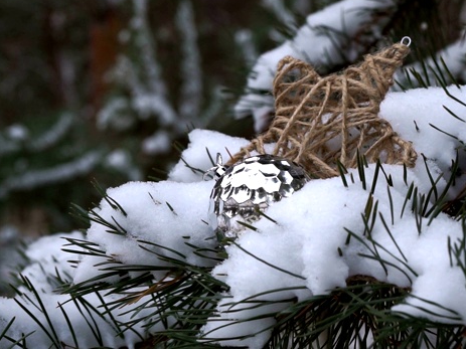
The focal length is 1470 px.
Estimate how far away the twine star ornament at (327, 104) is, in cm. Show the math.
Edges: (229, 161), (402, 137)
True size ~ 9.7 cm
Apparent size = sqrt((402 - 229)**2 + (161 - 137)**2) = 175 px
Distance = focal length * true size / apparent size = 1470 * 9.7 / 175 = 81.5 cm
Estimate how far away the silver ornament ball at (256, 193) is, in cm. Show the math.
Edges: (206, 174), (307, 175)
True size ~ 5.4 cm
Apparent size = sqrt((307 - 206)**2 + (175 - 174)**2) = 101 px
Distance = focal length * true size / apparent size = 1470 * 5.4 / 101 = 78.6 cm
